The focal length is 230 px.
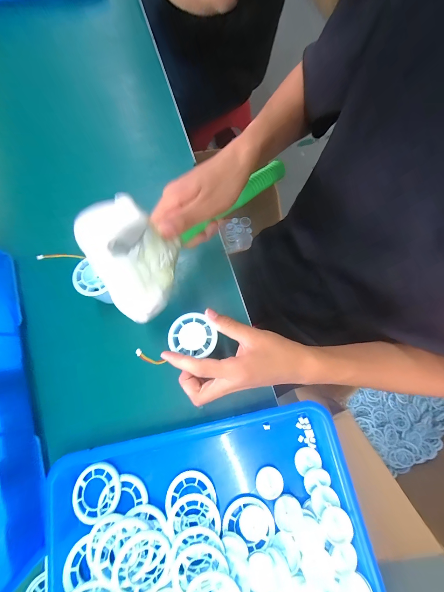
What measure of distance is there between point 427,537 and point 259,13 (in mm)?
1291

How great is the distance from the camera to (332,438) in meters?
0.272

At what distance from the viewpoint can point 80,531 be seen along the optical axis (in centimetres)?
25.9

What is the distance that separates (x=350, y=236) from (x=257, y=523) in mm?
366

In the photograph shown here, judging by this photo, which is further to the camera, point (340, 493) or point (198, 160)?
point (198, 160)

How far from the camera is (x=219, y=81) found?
0.642 m

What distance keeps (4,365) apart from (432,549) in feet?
2.977

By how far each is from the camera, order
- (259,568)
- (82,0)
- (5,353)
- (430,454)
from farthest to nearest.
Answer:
(430,454) → (82,0) → (5,353) → (259,568)

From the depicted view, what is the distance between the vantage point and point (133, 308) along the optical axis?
0.233 m

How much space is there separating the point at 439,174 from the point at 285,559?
15.62 inches

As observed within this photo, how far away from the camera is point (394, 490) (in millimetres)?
540

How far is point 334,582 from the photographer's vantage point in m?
0.241

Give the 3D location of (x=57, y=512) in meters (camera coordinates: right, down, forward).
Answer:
(-0.190, 0.249, 0.267)

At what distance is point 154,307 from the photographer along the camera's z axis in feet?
0.789

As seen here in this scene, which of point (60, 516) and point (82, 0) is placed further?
point (82, 0)

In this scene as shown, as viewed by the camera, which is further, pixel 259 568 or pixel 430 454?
pixel 430 454

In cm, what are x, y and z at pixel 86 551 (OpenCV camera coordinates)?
(-14.6, 27.5, 25.0)

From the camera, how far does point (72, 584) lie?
24.0 cm

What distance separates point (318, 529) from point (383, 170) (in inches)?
14.91

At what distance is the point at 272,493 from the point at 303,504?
0.037 m

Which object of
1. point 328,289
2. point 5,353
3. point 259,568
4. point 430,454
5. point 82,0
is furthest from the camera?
point 430,454

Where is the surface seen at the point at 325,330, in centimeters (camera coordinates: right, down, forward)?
(18.8, 6.3, 42.2)

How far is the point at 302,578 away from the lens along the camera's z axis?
0.236 meters
